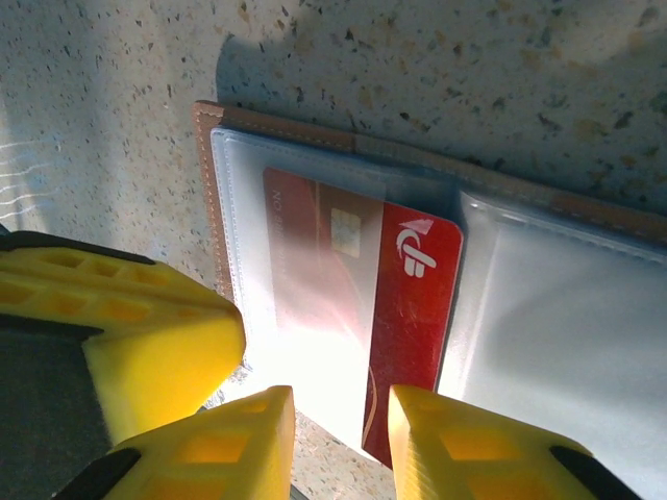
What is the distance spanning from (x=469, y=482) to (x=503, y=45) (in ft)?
0.225

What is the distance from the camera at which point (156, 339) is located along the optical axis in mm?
89

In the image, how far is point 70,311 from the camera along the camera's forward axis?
8.8 centimetres

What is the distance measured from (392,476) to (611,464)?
0.284 ft

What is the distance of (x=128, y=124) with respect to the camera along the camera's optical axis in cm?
16.1

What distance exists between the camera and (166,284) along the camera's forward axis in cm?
11.3

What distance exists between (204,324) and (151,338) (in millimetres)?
14

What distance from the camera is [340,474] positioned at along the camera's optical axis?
6.72 inches

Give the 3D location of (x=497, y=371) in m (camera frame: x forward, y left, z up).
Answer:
(0.083, -0.033, -0.024)

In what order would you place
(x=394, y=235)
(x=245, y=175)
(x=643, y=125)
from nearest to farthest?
(x=643, y=125) → (x=394, y=235) → (x=245, y=175)

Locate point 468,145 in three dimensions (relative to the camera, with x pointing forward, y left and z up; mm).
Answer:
(79, -26, 21)

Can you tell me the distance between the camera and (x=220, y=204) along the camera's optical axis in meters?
0.126

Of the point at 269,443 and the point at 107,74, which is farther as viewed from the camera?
the point at 107,74

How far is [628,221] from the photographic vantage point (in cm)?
6.6

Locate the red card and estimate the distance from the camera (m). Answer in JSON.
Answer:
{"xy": [412, 313], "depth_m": 0.092}

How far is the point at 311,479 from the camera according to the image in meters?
0.192

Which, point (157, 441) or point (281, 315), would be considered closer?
point (157, 441)
